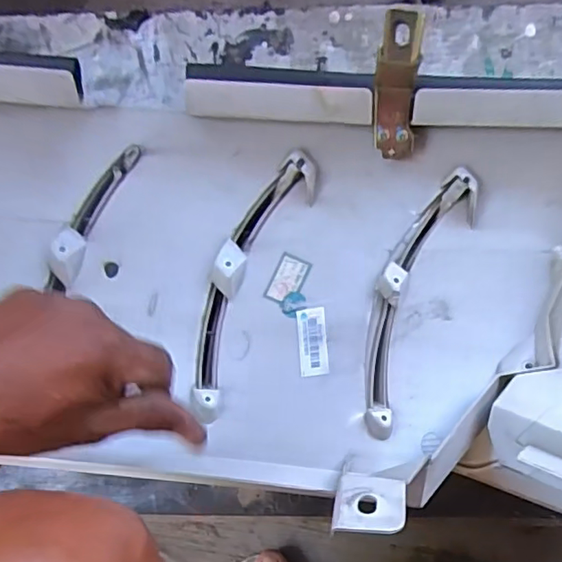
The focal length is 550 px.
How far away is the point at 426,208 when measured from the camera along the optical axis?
43.7 cm

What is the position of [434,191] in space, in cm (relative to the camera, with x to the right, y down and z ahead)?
(12.1, -6.5, 43.7)

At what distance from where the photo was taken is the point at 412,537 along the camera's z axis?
0.505 meters

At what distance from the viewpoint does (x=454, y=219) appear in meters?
0.430

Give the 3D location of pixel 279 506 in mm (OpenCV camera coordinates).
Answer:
(-1, 211, 486)

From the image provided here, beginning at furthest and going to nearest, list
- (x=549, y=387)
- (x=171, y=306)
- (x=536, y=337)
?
(x=171, y=306)
(x=536, y=337)
(x=549, y=387)

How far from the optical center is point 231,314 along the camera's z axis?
0.447 m

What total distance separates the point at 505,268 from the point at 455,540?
0.915ft

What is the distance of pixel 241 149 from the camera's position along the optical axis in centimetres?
46.9

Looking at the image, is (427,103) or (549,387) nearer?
(549,387)

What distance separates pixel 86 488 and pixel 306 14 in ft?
1.569

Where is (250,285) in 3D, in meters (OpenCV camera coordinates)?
(-0.020, 0.009, 0.450)

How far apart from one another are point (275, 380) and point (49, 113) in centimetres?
25.9

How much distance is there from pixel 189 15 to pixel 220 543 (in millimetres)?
503

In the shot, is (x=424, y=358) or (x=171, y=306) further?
(x=171, y=306)

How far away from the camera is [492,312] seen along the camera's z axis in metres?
0.415

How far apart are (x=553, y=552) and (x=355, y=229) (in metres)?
0.365

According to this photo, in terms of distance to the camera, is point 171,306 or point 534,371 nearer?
point 534,371

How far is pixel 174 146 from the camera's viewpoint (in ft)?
1.570

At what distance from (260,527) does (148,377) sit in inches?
12.46

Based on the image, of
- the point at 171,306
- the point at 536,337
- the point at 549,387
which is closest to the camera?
the point at 549,387

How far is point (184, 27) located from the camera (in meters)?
0.593

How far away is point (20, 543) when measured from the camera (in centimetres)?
20.9
